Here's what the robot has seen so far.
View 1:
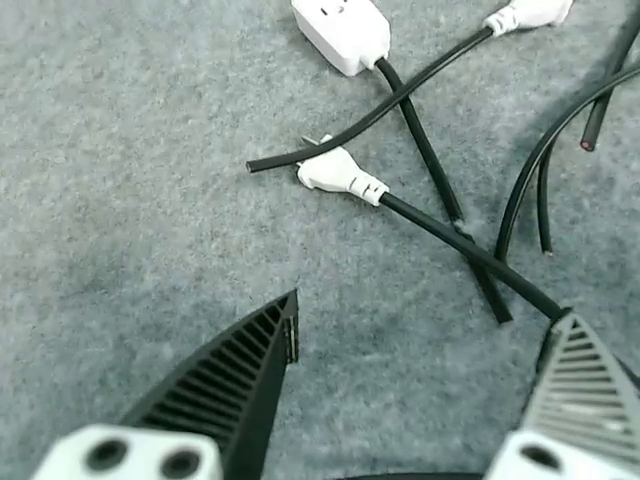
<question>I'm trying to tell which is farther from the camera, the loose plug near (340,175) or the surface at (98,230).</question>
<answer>When the loose plug near (340,175) and the surface at (98,230) are compared by camera distance, the farther is the surface at (98,230).</answer>
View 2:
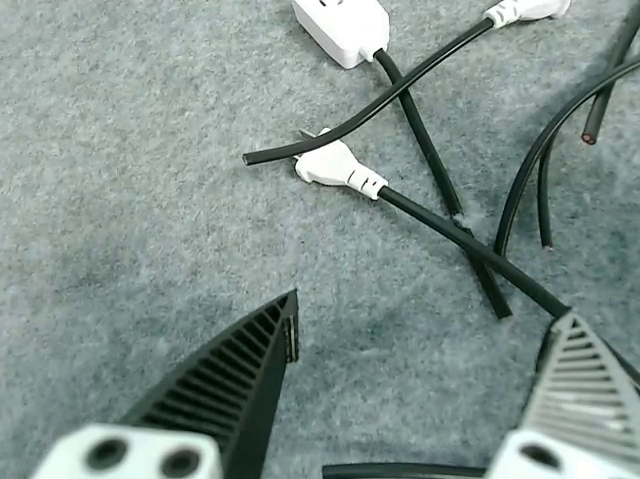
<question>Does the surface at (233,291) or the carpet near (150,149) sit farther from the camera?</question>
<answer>Comparing the surface at (233,291) with the carpet near (150,149), the object at greater depth is the carpet near (150,149).</answer>
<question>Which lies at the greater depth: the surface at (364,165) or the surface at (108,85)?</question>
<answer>Depth comparison of the surface at (364,165) and the surface at (108,85): the farther is the surface at (108,85).</answer>
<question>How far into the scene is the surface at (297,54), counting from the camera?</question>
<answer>The distance from the camera to the surface at (297,54) is 232 millimetres.</answer>
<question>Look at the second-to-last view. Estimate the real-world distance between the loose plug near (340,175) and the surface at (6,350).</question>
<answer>The vector from the loose plug near (340,175) to the surface at (6,350) has a length of 175 millimetres.</answer>
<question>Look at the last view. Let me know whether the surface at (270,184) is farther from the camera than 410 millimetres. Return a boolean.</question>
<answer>false</answer>
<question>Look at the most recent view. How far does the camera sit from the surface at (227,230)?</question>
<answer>The surface at (227,230) lies at roughly 203 millimetres from the camera.</answer>
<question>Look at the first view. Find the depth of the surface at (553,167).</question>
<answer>Looking through the camera, the surface at (553,167) is about 184 millimetres away.</answer>
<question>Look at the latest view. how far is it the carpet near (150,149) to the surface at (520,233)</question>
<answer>A straight line from the carpet near (150,149) to the surface at (520,233) would be 178 millimetres long.</answer>
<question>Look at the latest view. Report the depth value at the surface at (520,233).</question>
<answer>As far as I can tell, the surface at (520,233) is 174 millimetres from the camera.</answer>
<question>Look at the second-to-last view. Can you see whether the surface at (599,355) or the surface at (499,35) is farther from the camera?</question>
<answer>Between the surface at (499,35) and the surface at (599,355), the one that lies farther from the camera is the surface at (499,35).</answer>
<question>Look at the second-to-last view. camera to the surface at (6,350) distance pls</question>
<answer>In camera coordinates, the surface at (6,350) has a depth of 211 millimetres.</answer>
